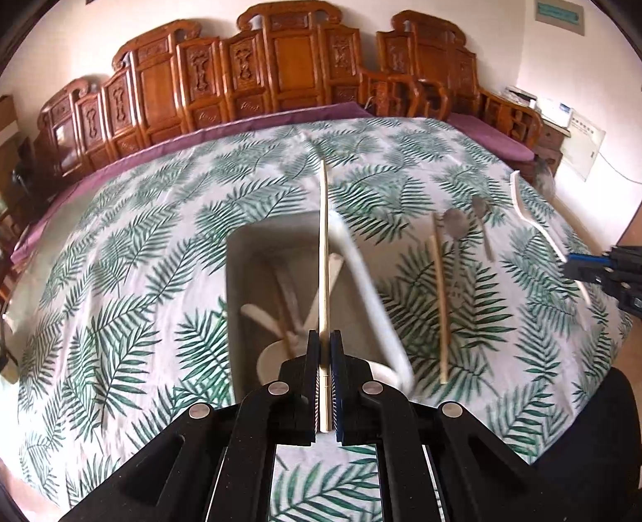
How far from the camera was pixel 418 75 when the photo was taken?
3.625ft

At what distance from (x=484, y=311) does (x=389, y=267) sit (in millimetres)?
125

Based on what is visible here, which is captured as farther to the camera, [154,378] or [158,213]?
[158,213]

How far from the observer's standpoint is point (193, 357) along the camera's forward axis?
22.0 cm

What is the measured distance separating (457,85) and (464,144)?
3.489 feet

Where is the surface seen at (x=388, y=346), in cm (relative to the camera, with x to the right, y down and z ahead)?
(5.3, 6.7, 18.9)

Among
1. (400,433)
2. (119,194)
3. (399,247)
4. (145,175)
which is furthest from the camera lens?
(145,175)

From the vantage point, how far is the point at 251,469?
0.149 ft

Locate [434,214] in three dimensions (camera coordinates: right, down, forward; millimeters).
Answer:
(170, -72, 356)

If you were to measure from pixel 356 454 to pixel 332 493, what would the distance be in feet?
0.13

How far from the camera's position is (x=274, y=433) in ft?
0.21

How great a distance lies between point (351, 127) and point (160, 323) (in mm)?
616

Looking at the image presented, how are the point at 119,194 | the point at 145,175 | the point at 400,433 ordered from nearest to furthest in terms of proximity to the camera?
the point at 400,433 → the point at 119,194 → the point at 145,175

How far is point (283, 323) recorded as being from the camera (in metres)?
0.22

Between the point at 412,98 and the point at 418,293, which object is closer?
the point at 418,293

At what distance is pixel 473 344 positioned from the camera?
21.9 centimetres

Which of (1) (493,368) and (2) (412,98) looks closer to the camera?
(1) (493,368)

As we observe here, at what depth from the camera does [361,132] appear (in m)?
0.58

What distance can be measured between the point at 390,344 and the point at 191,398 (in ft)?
0.61

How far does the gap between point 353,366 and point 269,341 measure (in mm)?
132

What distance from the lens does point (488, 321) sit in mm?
235

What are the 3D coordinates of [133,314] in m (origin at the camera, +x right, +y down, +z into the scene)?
(-0.235, 0.063, 0.251)

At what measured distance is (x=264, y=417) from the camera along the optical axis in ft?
0.21
